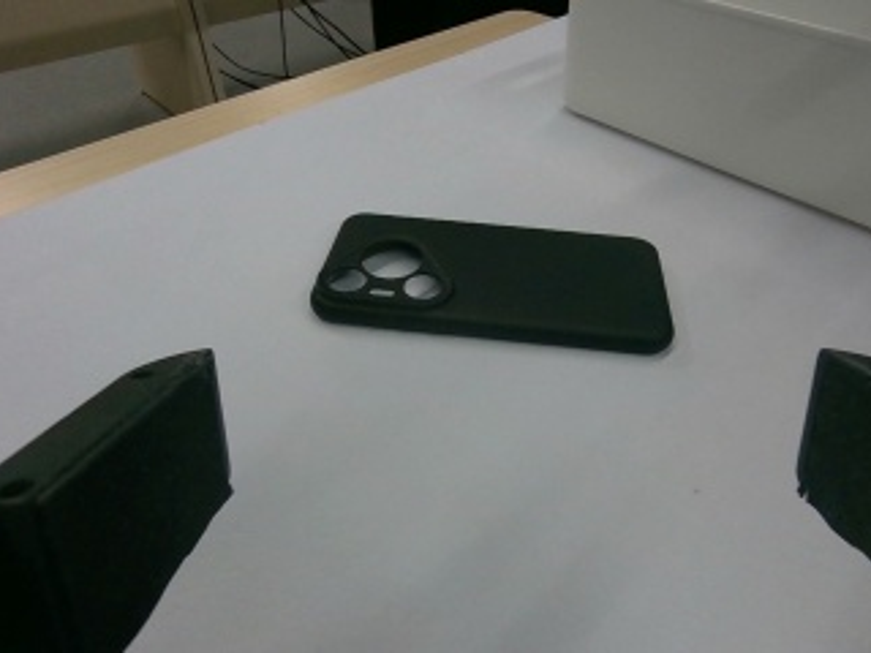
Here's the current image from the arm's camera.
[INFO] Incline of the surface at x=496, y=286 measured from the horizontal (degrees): 1
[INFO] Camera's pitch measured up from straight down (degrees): 45
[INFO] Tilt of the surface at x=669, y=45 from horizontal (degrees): 88
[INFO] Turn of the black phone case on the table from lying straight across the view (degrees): 7
